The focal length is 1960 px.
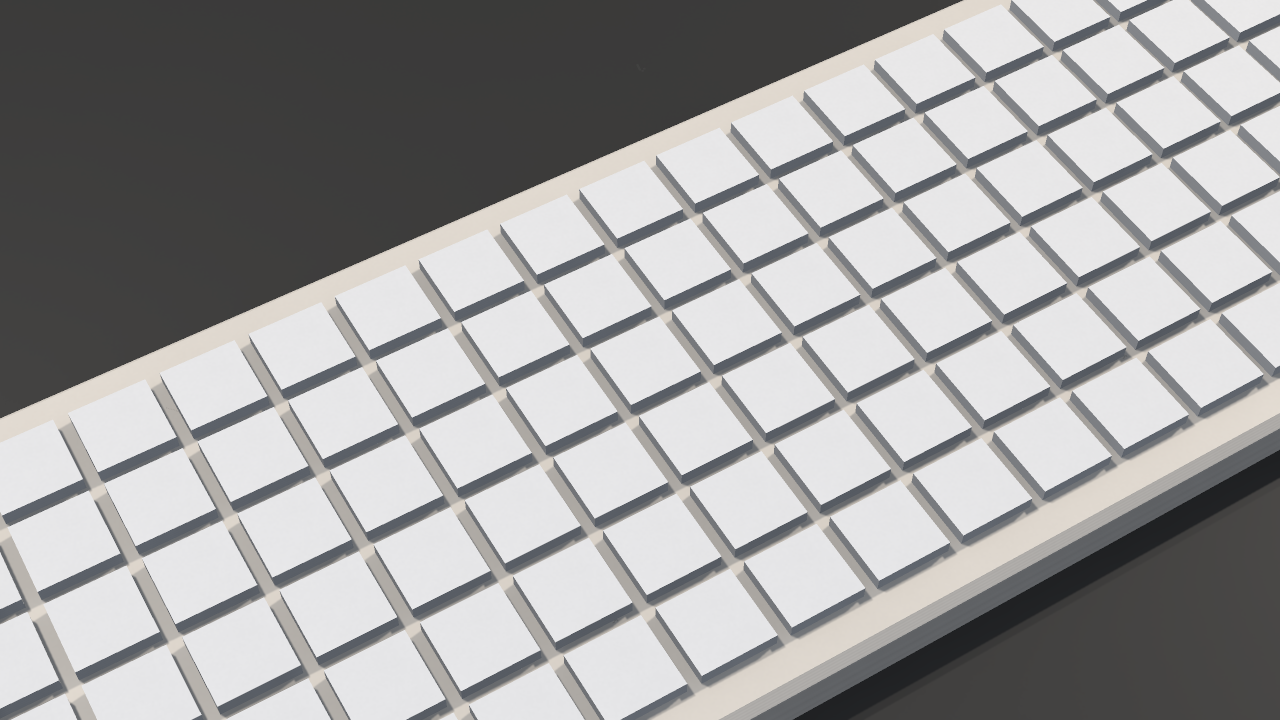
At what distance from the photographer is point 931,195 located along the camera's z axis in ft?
1.355

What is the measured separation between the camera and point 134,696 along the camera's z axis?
34.3cm

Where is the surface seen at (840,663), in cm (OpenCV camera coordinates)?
(3.6, 5.5, 35.2)

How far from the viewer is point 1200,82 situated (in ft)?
1.420

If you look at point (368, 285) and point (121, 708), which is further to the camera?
point (368, 285)

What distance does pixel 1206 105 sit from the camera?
1.420 ft

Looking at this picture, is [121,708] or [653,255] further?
[653,255]

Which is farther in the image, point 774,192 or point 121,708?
point 774,192

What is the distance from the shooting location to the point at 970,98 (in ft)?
1.411

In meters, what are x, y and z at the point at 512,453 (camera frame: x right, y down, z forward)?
(-0.024, 0.018, 0.374)

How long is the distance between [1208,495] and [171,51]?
0.256 metres

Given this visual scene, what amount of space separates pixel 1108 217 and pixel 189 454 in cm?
19.4

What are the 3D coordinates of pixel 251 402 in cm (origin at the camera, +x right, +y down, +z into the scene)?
(-7.6, 0.8, 38.1)

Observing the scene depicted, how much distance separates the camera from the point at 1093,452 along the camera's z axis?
1.226 feet

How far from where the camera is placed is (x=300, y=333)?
0.391 m

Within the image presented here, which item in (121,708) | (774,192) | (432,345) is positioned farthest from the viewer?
(774,192)

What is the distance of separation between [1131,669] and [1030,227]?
0.321 ft

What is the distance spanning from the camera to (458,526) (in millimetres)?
364

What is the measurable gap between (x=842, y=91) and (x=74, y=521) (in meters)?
0.187

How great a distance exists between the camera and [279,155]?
1.453 ft

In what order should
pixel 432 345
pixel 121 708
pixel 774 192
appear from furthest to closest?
1. pixel 774 192
2. pixel 432 345
3. pixel 121 708

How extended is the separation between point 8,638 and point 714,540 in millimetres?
129

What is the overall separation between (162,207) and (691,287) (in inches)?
4.85
